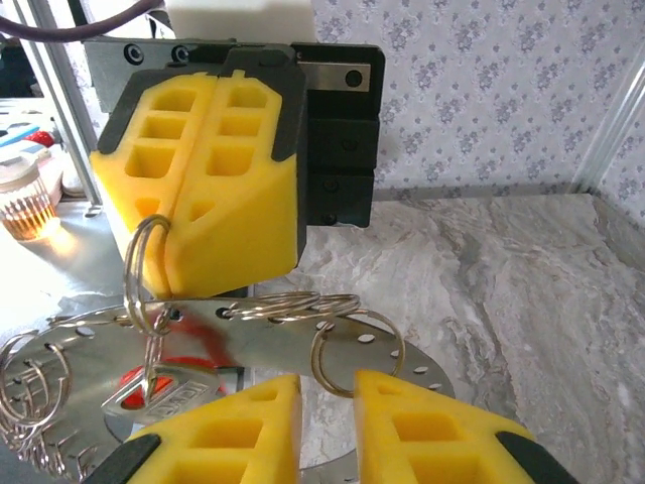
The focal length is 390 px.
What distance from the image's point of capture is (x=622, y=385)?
0.487 meters

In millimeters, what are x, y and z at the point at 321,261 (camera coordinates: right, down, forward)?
(-3, 31, 642)

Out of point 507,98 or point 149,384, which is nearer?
point 149,384

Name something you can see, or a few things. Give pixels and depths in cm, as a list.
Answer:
- key (166, 391): 10.8 cm

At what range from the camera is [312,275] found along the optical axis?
0.617 meters

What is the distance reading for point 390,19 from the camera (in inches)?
24.69

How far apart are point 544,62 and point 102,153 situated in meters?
0.816

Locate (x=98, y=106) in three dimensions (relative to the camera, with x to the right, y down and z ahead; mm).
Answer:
(-386, -233, 667)

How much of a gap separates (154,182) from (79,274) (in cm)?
61.4

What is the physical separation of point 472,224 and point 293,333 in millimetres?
696

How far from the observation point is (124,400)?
0.111 m

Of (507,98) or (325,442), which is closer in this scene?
(325,442)

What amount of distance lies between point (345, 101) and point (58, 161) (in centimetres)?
85.3

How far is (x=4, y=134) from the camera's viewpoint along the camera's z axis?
0.927 metres

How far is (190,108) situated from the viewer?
11.2cm

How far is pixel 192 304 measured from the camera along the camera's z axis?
9.3cm

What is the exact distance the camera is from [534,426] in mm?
444

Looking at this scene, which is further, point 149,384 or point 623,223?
point 623,223
